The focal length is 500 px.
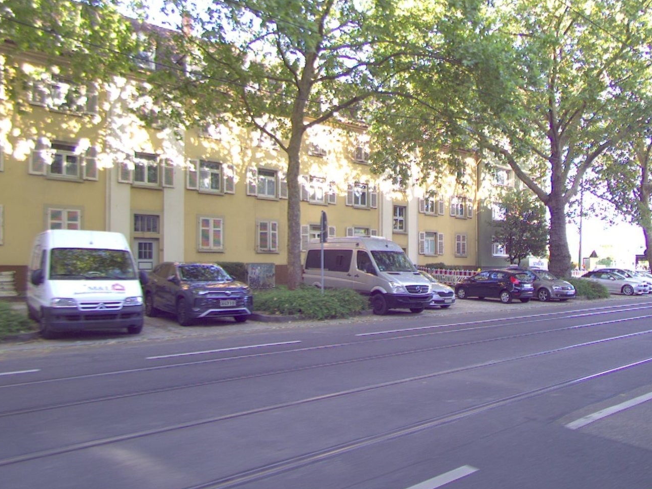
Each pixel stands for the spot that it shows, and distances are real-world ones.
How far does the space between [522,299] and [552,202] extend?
7.57 meters

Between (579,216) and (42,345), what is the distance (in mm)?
46364

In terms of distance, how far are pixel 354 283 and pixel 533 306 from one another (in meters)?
6.35

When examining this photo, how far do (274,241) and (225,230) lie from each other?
3009 millimetres

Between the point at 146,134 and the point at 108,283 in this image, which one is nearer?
the point at 108,283

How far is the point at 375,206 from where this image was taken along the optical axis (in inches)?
1340

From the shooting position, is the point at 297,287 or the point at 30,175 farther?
the point at 30,175

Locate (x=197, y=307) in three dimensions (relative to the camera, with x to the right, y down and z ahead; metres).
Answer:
(-3.25, 1.56, 13.06)

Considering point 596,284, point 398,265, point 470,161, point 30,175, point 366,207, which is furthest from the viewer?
point 470,161

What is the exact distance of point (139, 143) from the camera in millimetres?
25217

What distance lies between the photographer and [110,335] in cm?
1115

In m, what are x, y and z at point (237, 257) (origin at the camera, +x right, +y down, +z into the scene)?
(-4.15, 0.60, 24.31)

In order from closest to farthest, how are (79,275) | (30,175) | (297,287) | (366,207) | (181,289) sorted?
(79,275)
(181,289)
(297,287)
(30,175)
(366,207)

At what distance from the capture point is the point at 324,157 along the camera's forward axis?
3163 centimetres

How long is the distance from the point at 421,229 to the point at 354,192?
6.24 meters

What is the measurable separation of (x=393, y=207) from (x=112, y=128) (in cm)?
1973

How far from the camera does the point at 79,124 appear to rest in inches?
940

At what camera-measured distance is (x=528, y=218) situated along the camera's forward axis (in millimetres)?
36928

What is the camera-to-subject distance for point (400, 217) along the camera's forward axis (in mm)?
36320

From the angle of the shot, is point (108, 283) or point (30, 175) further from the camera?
point (30, 175)

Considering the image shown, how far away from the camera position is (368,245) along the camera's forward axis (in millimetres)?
17180

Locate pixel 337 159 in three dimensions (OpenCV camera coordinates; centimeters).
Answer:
(76, -520, 3219)

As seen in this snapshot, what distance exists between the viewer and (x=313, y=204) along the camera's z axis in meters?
31.0
